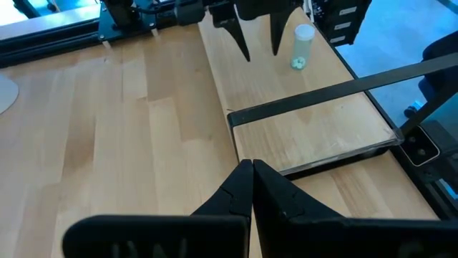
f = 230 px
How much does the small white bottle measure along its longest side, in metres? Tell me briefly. Estimated 0.066 m.
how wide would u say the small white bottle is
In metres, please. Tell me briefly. Best guess: 0.024 m.
